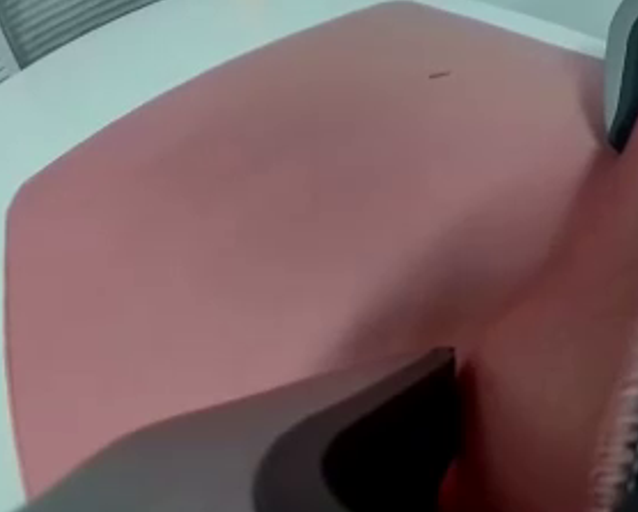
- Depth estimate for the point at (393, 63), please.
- 238mm
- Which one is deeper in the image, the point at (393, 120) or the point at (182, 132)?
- the point at (182, 132)
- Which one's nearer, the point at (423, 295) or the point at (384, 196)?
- the point at (423, 295)
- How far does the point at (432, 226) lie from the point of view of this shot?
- 149mm
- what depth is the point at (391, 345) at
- 137mm
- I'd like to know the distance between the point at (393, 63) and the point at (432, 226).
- 162mm
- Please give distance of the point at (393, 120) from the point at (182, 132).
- 144mm
